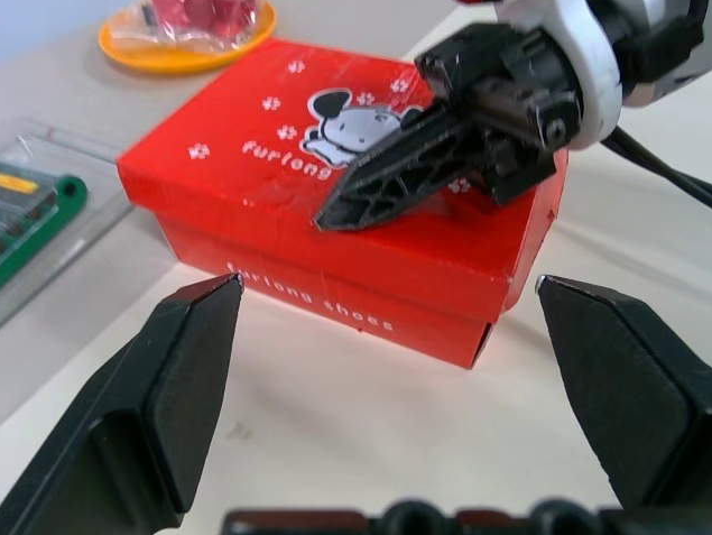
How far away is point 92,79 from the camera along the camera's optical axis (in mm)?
428

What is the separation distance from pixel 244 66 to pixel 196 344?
26.3 cm

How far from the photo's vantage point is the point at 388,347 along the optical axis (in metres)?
0.237

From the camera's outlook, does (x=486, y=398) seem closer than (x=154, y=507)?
No

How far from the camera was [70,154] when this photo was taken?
1.143 ft

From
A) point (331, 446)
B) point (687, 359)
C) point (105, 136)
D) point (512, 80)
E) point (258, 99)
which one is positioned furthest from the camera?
point (105, 136)

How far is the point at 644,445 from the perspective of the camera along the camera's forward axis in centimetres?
6.7

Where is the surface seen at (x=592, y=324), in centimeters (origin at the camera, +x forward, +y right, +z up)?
(8.2, 4.4, -1.1)

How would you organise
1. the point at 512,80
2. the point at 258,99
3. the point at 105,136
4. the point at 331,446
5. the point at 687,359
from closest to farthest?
the point at 687,359
the point at 512,80
the point at 331,446
the point at 258,99
the point at 105,136

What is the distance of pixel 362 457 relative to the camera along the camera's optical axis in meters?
0.202

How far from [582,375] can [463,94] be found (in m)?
0.115

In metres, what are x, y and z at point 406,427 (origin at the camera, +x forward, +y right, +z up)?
(0.210, 0.024, -0.077)

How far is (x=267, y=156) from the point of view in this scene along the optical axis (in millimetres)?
229

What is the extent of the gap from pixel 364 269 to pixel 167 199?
0.375 ft

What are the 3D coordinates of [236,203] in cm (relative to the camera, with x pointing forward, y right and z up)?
(21.3, -5.8, 3.1)

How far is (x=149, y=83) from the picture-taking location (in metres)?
0.423

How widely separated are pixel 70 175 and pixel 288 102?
6.46 inches

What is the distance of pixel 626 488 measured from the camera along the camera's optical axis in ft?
0.234

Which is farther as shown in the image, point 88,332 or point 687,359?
point 88,332

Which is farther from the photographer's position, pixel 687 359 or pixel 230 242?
pixel 230 242

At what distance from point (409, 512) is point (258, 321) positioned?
0.687 ft

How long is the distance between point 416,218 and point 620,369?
0.126m

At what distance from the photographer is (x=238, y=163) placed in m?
0.226
